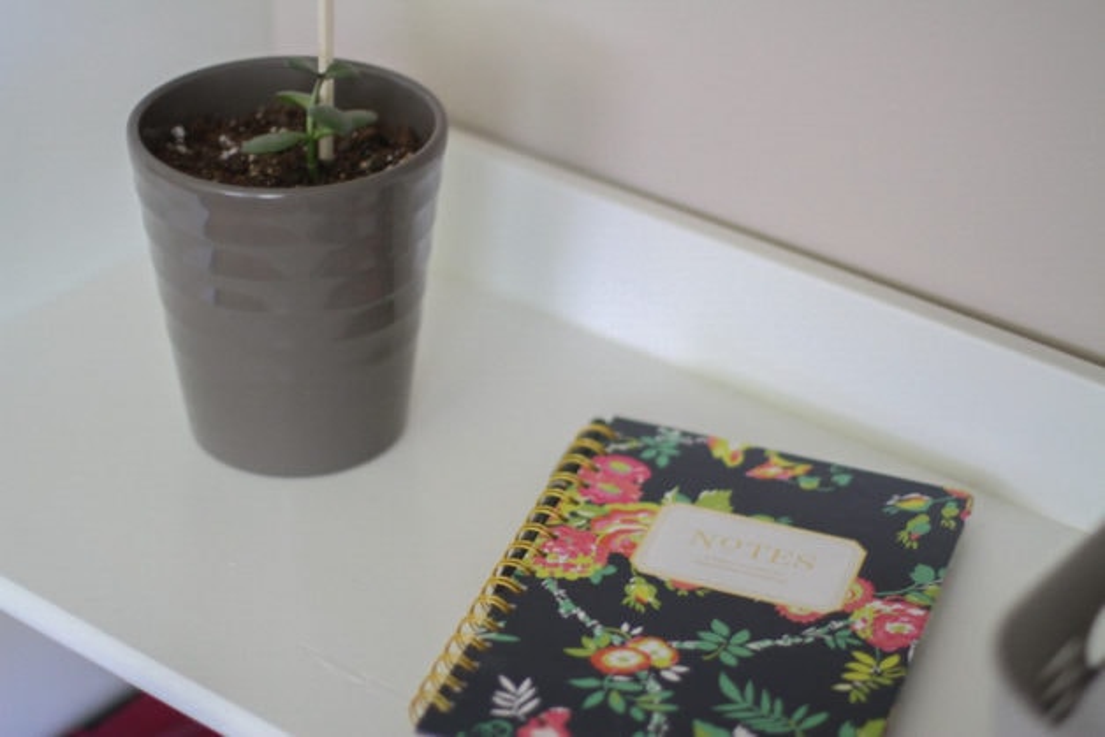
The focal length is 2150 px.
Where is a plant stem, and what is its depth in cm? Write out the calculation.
Location: (312, 134)
Edges: (312, 180), (315, 78)
Apparent span = √((315 − 312)² + (180 − 78)²) = 102 px
Real span ≈ 4.2 cm
Distance = focal length × real span ÷ apparent span = 2150 × 4.2 ÷ 102 = 88.5 cm
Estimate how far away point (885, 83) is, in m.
0.92
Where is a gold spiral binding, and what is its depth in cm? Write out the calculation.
Location: (505, 579)
Edges: (417, 720), (600, 424)
Apparent span = √((600 − 417)² + (720 − 424)²) = 348 px
Real span ≈ 13.8 cm
Distance = focal length × real span ÷ apparent span = 2150 × 13.8 ÷ 348 = 85.3 cm
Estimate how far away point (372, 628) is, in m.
0.85
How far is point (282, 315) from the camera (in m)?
0.86
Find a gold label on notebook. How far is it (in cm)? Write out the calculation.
Location: (750, 558)
Edges: (644, 539), (854, 576)
Apparent span = √((854 − 644)² + (576 − 539)²) = 213 px
Real span ≈ 8.6 cm
Distance = focal length × real span ÷ apparent span = 2150 × 8.6 ÷ 213 = 86.8 cm
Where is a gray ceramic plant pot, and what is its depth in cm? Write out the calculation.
Location: (292, 280)
Edges: (275, 58), (307, 474)
Apparent span = √((307 − 275)² + (474 − 58)²) = 417 px
Real span ≈ 17.0 cm
Distance = focal length × real span ÷ apparent span = 2150 × 17.0 ÷ 417 = 87.6 cm
